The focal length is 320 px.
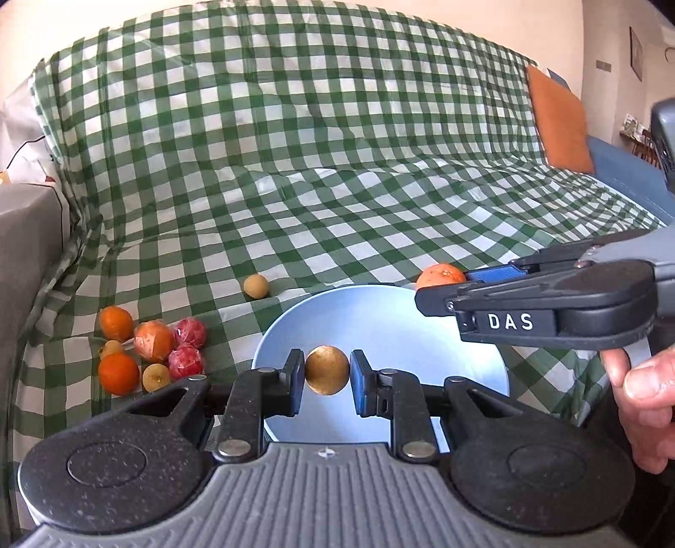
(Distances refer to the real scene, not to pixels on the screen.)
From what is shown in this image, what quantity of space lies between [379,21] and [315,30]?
0.182 meters

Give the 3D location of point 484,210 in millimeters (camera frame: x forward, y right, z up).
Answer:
(490, 270, 124)

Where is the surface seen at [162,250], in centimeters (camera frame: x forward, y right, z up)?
(38.8, -22.9, 4.3)

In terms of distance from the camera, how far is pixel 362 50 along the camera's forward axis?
57.3cm

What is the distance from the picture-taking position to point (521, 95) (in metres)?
0.797

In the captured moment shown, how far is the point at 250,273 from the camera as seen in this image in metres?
0.370

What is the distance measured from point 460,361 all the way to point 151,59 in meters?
0.687

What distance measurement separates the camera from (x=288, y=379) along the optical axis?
0.108m

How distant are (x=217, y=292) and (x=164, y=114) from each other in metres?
0.392

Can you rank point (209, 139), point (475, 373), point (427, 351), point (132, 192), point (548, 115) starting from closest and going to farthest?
point (475, 373) < point (427, 351) < point (132, 192) < point (209, 139) < point (548, 115)

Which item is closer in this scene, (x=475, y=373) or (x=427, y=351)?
(x=475, y=373)

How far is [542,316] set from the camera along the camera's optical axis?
8.8cm

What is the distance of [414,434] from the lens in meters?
0.065

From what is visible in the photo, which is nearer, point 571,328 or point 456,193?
point 571,328

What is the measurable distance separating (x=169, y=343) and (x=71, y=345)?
0.128m

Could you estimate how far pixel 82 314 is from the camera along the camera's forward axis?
0.286 m

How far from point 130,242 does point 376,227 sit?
0.381 m

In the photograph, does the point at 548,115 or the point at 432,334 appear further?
the point at 548,115

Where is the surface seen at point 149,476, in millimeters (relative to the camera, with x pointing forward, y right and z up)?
(46, -36, -39)

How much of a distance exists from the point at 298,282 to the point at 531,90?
113.2 cm

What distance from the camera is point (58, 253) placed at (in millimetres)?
343

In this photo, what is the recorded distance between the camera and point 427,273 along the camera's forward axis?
20.1 centimetres

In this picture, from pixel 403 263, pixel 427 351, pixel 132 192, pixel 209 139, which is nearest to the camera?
pixel 427 351
